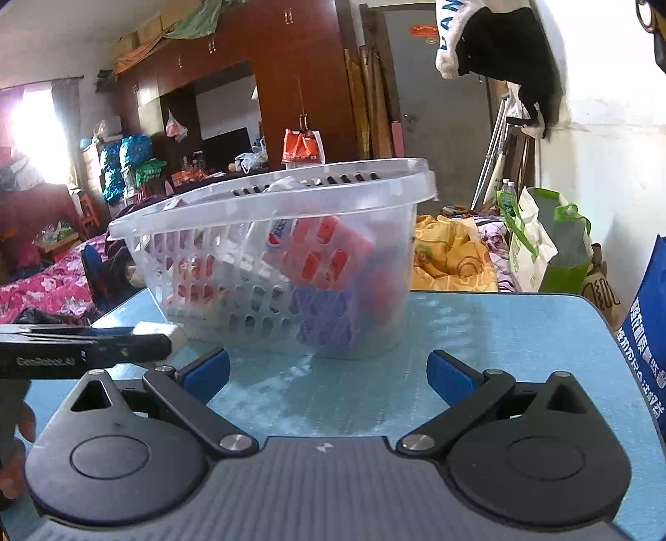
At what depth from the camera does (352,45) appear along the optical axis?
6.749ft

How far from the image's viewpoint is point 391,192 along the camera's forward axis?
0.15 m

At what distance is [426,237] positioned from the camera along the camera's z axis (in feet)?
3.25

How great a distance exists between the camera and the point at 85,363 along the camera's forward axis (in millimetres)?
119

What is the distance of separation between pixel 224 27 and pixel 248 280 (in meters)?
2.98

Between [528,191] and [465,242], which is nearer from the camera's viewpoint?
[528,191]

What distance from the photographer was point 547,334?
0.20 meters

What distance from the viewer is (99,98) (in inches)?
101.54

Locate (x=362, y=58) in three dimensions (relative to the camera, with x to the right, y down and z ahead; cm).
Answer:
(28.7, -189.4, 219.3)

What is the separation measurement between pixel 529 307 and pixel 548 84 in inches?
43.97

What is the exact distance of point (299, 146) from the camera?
7.446 ft

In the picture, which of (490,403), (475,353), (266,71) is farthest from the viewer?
(266,71)

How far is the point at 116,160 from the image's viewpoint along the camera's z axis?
8.456 feet

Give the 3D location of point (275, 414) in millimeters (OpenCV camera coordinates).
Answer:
(-35, 90, 188)

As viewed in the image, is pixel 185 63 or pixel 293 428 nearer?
pixel 293 428

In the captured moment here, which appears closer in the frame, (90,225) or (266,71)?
(266,71)

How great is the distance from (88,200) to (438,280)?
146.10 inches

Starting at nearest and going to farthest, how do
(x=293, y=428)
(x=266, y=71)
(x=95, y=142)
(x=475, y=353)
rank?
(x=293, y=428), (x=475, y=353), (x=266, y=71), (x=95, y=142)

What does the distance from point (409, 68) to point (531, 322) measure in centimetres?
258.7

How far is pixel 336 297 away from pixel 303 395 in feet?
0.23

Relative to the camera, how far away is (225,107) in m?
2.80

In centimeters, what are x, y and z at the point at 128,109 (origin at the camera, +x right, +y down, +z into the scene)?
(-231.0, -193.8, 263.3)

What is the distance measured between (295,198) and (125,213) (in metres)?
1.52
